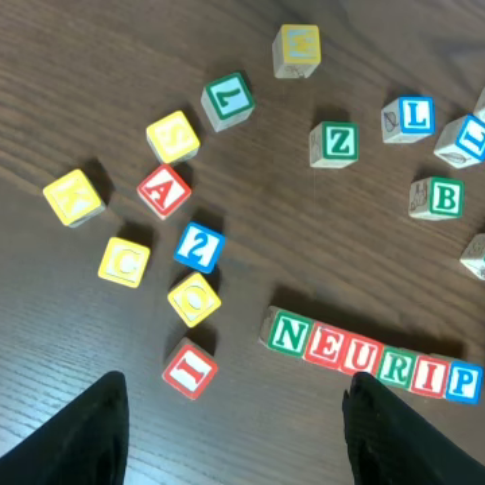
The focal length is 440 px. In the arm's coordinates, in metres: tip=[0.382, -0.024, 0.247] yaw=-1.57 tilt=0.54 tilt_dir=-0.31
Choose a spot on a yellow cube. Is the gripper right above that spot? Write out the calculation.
Yellow cube: pixel (193, 298)
Going straight down, the gripper lands at: (174, 307)
Gap right in the image ≈ 0.014 m
Gap up in the image ≈ 0.006 m
Image right, in the arm's axes = (cos(yaw), sin(yaw)) = (cos(-1.57), sin(-1.57)) = (0.001, -1.000)
Image up, in the arm's axes = (-sin(yaw), cos(yaw)) = (1.000, 0.001)
Move = gap right × image right + gap up × image up = 0.014 × (0.001, -1.000) + 0.006 × (1.000, 0.001) = (0.006, -0.014) m
New position = tip + move = (0.382, -0.024) + (0.006, -0.014) = (0.388, -0.038) m
Length of the move = √(0.006² + (-0.014)²) = 0.015 m
Lined up (within 0.02 m)? 0.015 < 0.02, so yes
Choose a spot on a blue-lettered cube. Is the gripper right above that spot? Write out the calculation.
Blue-lettered cube: pixel (465, 142)
Going straight down, the gripper lands at: (174, 307)
Gap right in the image ≈ 0.234 m
Gap up in the image ≈ 0.135 m
Image right, in the arm's axes = (cos(yaw), sin(yaw)) = (cos(-1.57), sin(-1.57)) = (0.001, -1.000)
Image up, in the arm's axes = (-sin(yaw), cos(yaw)) = (1.000, 0.001)
Move = gap right × image right + gap up × image up = 0.234 × (0.001, -1.000) + 0.135 × (1.000, 0.001) = (0.135, -0.234) m
New position = tip + move = (0.382, -0.024) + (0.135, -0.234) = (0.517, -0.258) m
Length of the move = √(0.135² + (-0.234)²) = 0.270 m
Lined up (within 0.02 m)? 0.270 ≥ 0.02, so no
